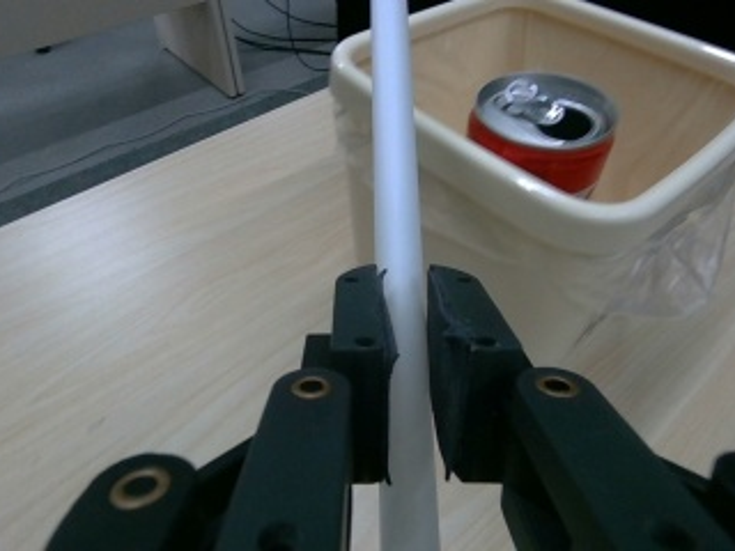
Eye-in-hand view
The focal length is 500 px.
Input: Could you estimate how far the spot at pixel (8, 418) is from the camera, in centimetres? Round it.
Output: 27 cm
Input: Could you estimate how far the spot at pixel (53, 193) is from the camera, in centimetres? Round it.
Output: 138 cm
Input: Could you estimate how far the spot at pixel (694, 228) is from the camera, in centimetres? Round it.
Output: 22 cm
